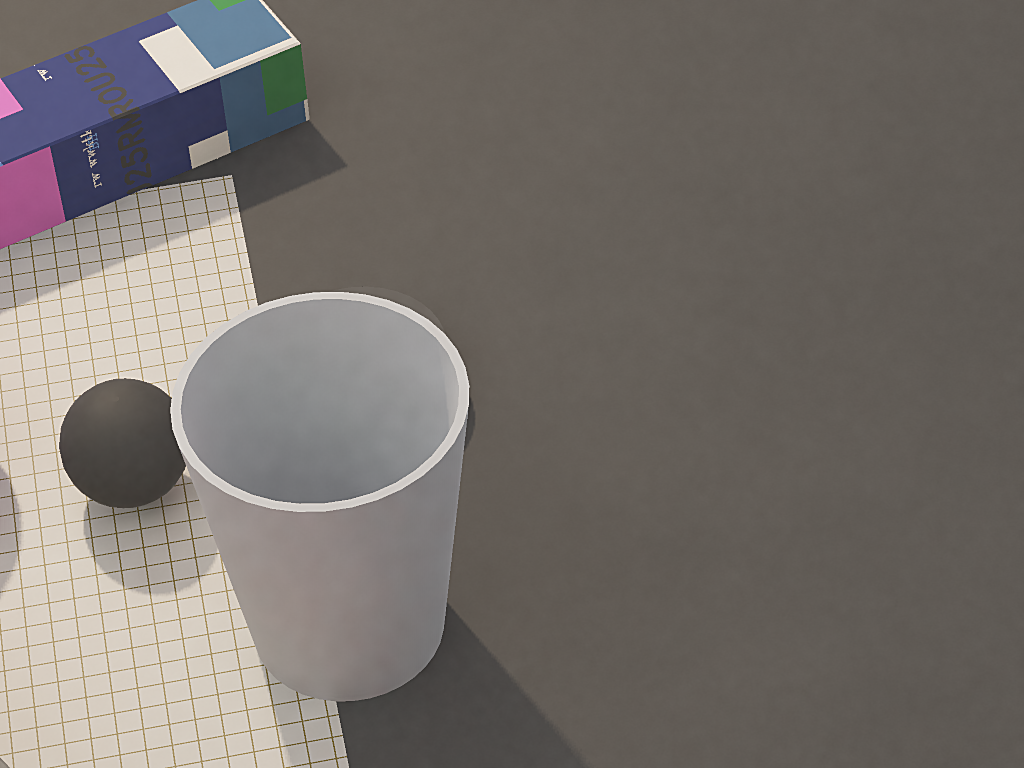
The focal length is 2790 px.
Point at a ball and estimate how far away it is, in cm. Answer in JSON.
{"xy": [121, 444], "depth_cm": 89.6}
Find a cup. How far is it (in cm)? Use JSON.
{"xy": [328, 438], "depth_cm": 87.5}
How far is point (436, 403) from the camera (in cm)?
84.2
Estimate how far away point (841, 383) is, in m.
0.954
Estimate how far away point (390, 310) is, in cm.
83.6
